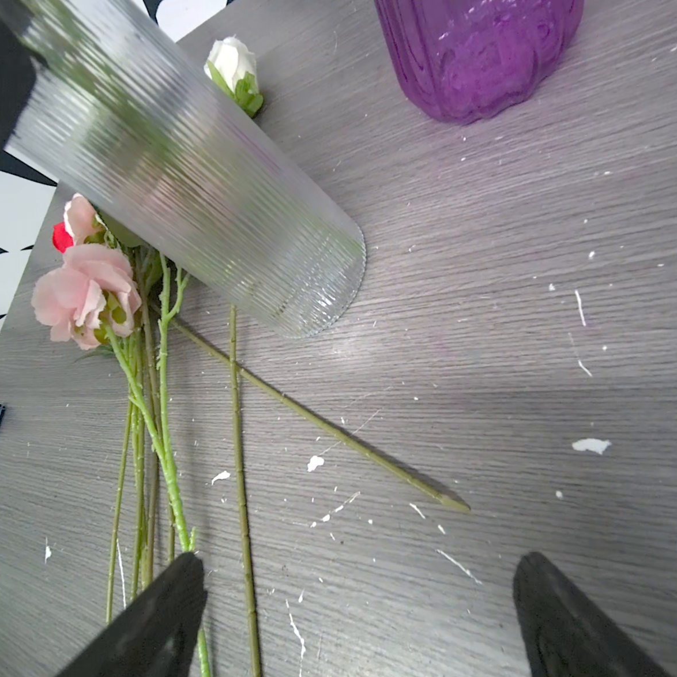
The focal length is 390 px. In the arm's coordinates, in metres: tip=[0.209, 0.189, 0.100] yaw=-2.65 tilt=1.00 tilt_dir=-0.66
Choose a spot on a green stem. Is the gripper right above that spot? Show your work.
Green stem: at (207, 347)
Going straight down, the gripper lands at: (475, 549)
Gap right in the picture ≈ -0.188 m
Gap up in the picture ≈ 0.129 m
Picture right, in the arm's axes = (cos(yaw), sin(yaw)) = (cos(-2.65), sin(-2.65)) = (-0.882, -0.472)
Picture up, in the arm's axes = (-sin(yaw), cos(yaw)) = (0.472, -0.882)
Move = gap right × picture right + gap up × picture up = -0.188 × (-0.882, -0.472) + 0.129 × (0.472, -0.882) = (0.227, -0.025) m
Target = tip + move = (0.209, 0.189) + (0.227, -0.025) = (0.436, 0.164) m
Distance to move = √(0.227² + (-0.025)²) = 0.228 m
Lined up (within 0.02 m)? 0.228 ≥ 0.02, so no
